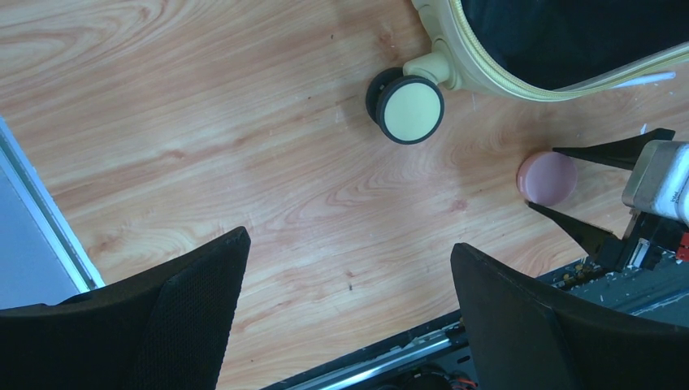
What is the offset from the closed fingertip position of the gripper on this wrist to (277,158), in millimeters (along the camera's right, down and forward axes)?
(-66, -55, 172)

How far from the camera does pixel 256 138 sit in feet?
1.031

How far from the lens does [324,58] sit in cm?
30.6

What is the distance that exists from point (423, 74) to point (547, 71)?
98 mm

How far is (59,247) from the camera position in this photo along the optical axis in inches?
12.36

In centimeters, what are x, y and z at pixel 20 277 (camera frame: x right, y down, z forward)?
(-28.6, 6.8, 30.0)

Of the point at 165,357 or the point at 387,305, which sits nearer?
the point at 165,357

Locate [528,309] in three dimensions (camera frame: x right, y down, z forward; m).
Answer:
(0.045, 0.028, 0.088)

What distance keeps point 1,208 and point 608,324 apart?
0.415m

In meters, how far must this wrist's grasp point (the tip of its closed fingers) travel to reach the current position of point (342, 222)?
0.195

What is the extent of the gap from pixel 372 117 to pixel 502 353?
0.242 metres

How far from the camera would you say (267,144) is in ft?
1.040

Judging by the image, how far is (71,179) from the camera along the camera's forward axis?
0.300 m

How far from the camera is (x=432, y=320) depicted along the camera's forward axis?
38.8 cm

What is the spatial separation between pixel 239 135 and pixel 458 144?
20.7cm

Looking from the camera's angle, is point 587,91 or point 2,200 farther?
point 2,200

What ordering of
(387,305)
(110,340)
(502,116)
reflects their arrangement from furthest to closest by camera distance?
(387,305) > (502,116) > (110,340)

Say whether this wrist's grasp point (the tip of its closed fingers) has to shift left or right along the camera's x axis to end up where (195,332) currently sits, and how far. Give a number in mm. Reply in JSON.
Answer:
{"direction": "left", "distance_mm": 49}

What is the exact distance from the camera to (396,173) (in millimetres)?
341

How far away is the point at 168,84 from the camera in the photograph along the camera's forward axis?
0.962ft

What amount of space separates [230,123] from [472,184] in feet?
0.784

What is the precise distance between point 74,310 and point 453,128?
323mm

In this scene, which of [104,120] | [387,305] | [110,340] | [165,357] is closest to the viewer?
[110,340]

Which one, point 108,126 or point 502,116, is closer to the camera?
point 108,126

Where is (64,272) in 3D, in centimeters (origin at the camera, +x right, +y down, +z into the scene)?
(-26.5, 6.8, 32.1)

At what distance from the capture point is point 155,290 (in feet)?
0.288

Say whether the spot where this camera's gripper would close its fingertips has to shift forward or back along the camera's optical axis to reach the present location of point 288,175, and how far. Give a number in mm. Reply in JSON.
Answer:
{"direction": "forward", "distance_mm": 177}
